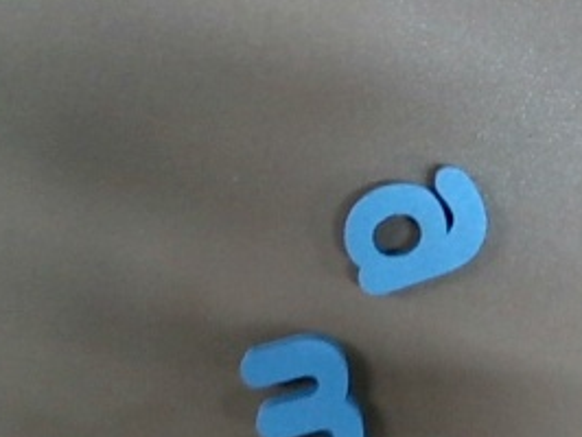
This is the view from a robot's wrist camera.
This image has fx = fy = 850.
For this image, determine the depth of the point at (95, 387). [inches]
8.3 inches.

For this image, determine the depth of the point at (254, 243). [inches]
8.0 inches.

What depth does the camera see the point at (268, 357) at? [inches]
7.9 inches.

Tell me the distance between the point at (506, 60) and the point at (388, 350). [inches]
3.0 inches.

distance from the point at (563, 136) to the point at (254, 243)? [inches]
3.1 inches.

Measure the point at (268, 357) to the point at (580, 245), straight line. [inches]
3.1 inches.

How far back from the lens is the point at (388, 350)? [inches]
8.1 inches.

Is the point at (563, 136) more distant from the camera than 5.3 inches?
Yes.

